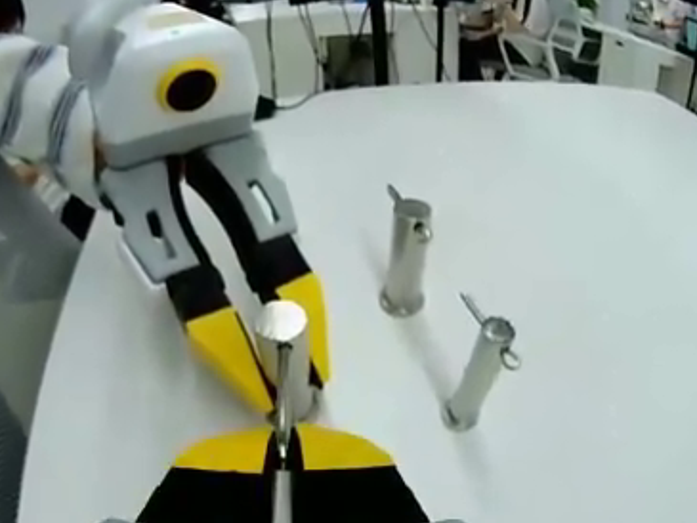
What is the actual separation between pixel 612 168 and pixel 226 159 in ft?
1.391

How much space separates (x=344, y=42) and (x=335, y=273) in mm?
1841

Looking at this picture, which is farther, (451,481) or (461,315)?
(461,315)

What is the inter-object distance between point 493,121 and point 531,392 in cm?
38.9

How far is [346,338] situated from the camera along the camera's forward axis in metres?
0.219

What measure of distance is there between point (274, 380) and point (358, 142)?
0.322 meters

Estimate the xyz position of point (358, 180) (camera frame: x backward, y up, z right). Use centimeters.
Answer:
(-35.4, 7.1, 0.9)

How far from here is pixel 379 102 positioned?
528 mm

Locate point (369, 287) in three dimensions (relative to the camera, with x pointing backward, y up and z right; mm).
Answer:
(-250, -16, 13)

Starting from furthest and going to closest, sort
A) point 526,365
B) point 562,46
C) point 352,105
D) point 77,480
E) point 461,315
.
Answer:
1. point 562,46
2. point 352,105
3. point 461,315
4. point 526,365
5. point 77,480

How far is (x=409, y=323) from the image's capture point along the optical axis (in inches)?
8.94

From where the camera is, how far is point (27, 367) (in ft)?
0.659

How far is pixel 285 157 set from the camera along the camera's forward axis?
392 millimetres

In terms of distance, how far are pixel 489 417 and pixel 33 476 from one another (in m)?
0.227

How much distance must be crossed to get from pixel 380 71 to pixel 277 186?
2.557ft

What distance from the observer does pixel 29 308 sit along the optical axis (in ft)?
0.723

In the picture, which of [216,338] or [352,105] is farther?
[352,105]

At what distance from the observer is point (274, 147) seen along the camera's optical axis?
412mm

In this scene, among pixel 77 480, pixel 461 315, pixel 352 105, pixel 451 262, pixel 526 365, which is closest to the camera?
pixel 77 480

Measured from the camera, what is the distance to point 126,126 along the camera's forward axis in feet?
0.433

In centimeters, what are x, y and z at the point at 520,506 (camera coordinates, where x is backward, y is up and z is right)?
(-14.3, -10.5, 8.0)

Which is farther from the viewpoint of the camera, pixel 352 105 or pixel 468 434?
pixel 352 105

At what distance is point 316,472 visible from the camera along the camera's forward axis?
0.288ft
